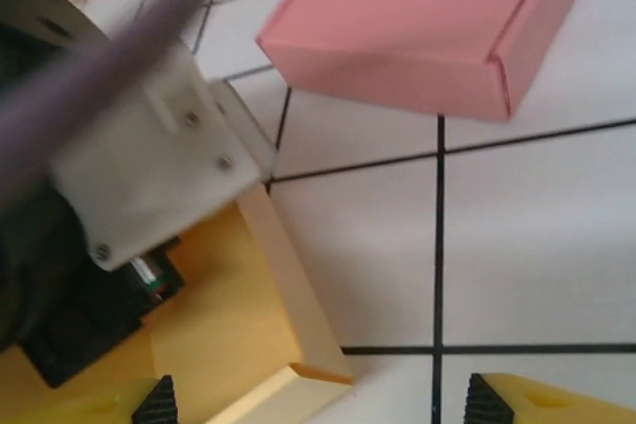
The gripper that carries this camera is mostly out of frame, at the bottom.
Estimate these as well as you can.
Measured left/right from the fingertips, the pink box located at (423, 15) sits 0.054 meters to the right.
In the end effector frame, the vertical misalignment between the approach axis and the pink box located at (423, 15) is 0.037 meters up.
